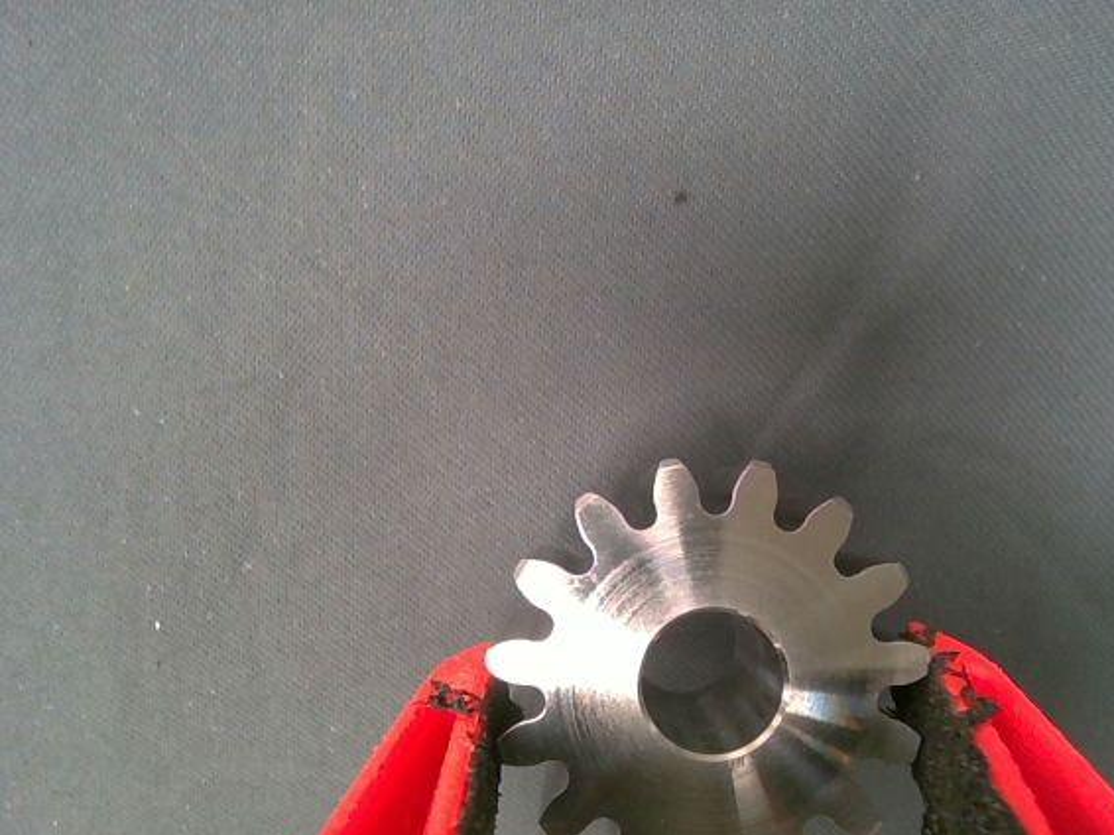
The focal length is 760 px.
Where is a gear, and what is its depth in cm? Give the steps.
Position in the image: (705, 796)
Edge pixels: (528, 719), (877, 640)
Apparent size = sqrt((877 - 528)**2 + (719 - 640)**2) = 358 px
Real size ~ 3.9 cm
Distance from the camera = focal length * real size / apparent size = 760 * 3.9 / 358 = 8.3 cm
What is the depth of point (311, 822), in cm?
12.9
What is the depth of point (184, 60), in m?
0.108
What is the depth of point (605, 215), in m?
0.117
